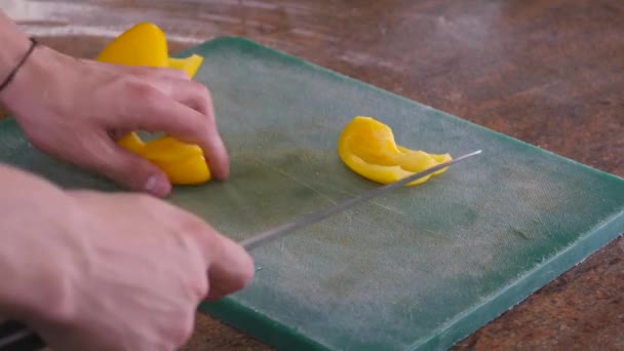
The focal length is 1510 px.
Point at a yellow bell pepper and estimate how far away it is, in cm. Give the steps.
Pixel: (164, 146)
Endpoints: (133, 27), (183, 183)
Span in pixels = sqrt((183 - 133)^2 + (183 - 27)^2) = 164 px
Physical span: about 10.3 cm
Distance from the camera = focal length * physical span / span in pixels = 1510 * 10.3 / 164 = 94.8 cm
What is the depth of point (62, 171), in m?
0.949
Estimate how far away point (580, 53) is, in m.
1.180
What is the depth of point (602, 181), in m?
0.957
